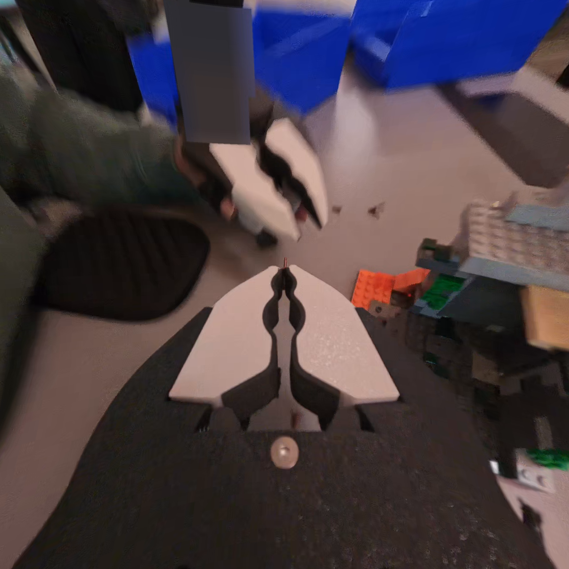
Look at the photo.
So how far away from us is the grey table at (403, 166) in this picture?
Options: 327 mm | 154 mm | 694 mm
327 mm
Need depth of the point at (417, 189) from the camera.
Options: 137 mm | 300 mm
300 mm
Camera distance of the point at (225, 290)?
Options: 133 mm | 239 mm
239 mm
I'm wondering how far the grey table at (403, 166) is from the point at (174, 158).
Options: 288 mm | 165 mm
288 mm
